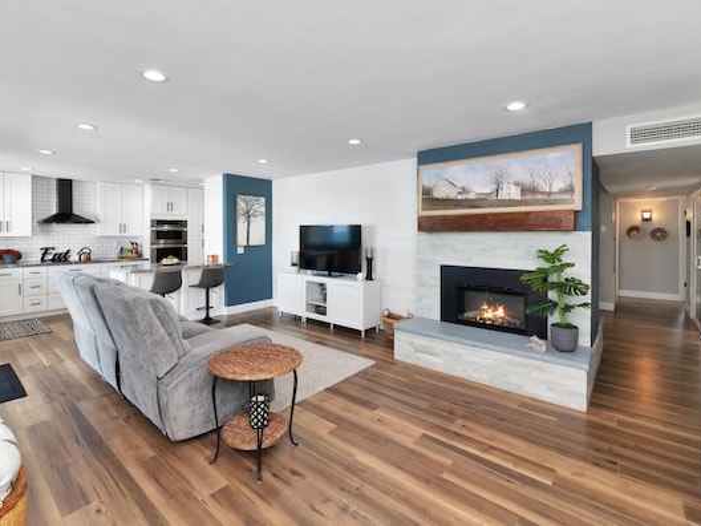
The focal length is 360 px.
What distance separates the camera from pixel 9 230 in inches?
223

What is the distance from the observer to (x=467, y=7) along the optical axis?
5.53 feet

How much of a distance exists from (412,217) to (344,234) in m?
1.03

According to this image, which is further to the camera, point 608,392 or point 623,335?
point 623,335

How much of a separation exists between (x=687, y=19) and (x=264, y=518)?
3148 millimetres

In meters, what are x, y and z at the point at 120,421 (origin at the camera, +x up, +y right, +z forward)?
(-1.17, -1.70, 2.62)

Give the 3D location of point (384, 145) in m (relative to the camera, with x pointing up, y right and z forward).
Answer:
(1.35, 0.38, 4.19)

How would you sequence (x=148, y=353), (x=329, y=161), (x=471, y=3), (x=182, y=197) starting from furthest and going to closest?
(x=182, y=197), (x=329, y=161), (x=148, y=353), (x=471, y=3)

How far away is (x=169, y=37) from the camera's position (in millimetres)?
1876

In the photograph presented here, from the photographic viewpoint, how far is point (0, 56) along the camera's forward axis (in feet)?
6.63

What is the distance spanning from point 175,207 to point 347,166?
3.74 metres

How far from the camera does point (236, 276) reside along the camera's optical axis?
616cm

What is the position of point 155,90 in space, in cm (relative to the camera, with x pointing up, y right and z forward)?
(123, -139, 255)

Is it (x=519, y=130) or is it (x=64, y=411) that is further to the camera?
(x=519, y=130)

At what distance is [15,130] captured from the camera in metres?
3.42

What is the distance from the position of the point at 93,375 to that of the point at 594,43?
15.3 ft

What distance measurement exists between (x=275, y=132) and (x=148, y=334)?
2.28 metres

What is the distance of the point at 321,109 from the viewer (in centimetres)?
299

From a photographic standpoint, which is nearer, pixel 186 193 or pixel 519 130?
pixel 519 130

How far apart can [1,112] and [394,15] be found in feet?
10.9

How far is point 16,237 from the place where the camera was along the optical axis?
19.4 feet

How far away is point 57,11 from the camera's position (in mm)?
1629

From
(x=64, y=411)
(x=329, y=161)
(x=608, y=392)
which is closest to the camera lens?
(x=64, y=411)
